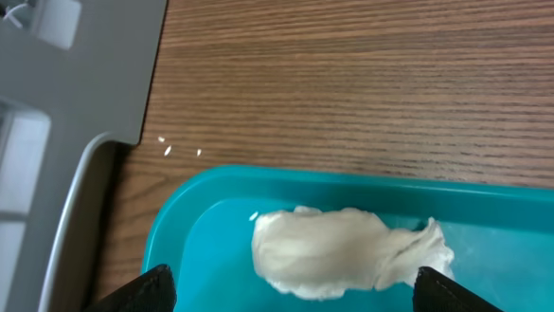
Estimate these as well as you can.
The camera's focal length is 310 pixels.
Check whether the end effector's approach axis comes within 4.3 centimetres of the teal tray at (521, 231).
no

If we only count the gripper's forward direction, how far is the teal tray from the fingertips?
Looks like 4.3 centimetres.

